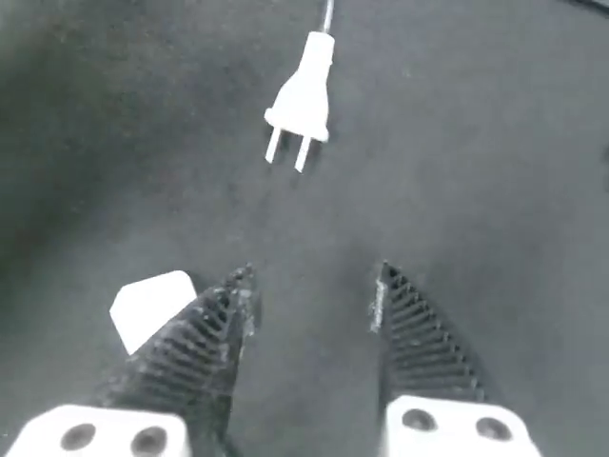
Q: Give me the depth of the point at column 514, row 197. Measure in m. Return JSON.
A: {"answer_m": 0.197}
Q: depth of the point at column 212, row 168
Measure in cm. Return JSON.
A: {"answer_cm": 18.0}
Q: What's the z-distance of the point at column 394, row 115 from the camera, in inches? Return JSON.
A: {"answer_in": 7.2}
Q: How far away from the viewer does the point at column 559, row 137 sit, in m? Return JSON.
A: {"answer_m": 0.194}
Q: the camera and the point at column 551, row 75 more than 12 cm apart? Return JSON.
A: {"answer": true}
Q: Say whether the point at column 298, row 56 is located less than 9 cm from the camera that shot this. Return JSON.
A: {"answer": false}
